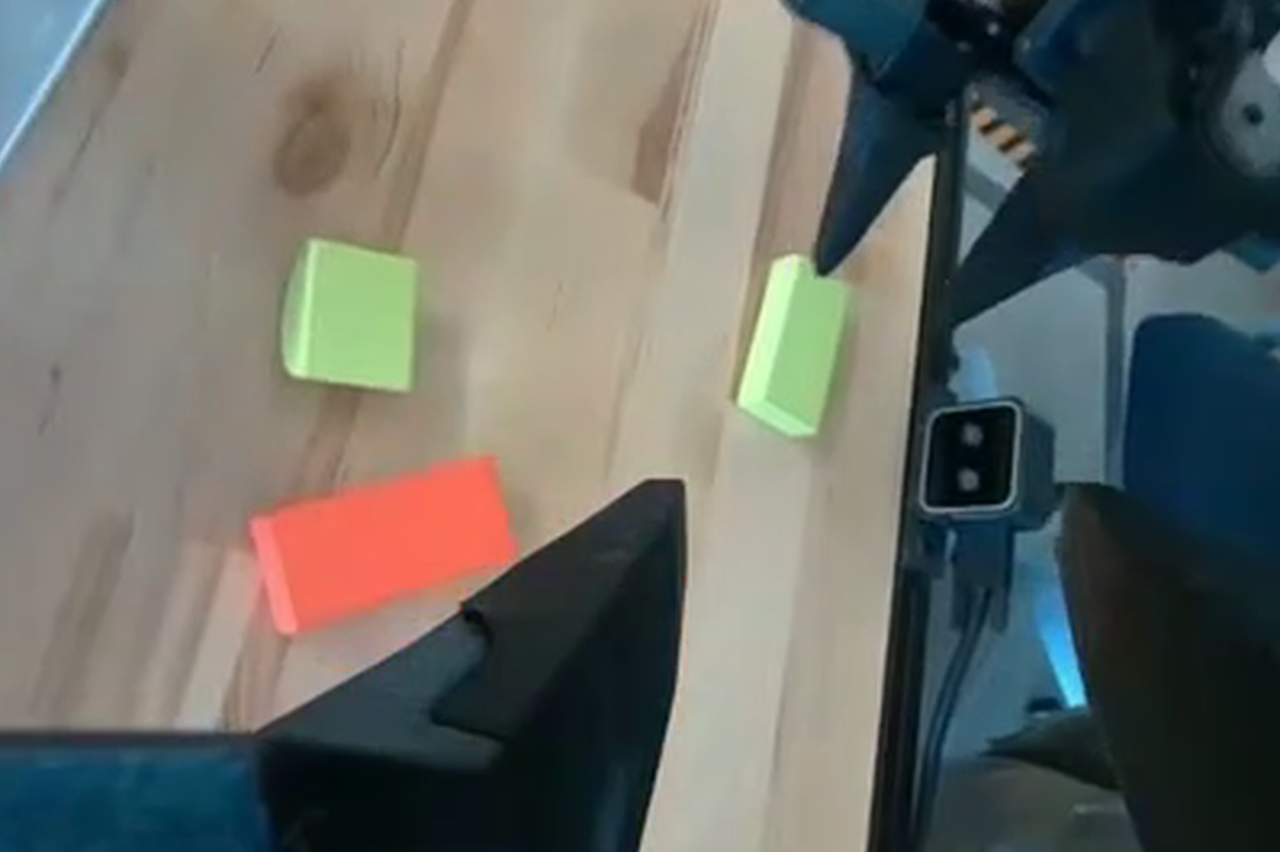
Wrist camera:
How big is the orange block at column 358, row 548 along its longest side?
About 61 millimeters.
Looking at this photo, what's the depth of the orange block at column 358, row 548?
The depth is 260 millimeters.
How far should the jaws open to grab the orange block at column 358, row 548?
Around 30 millimeters across.
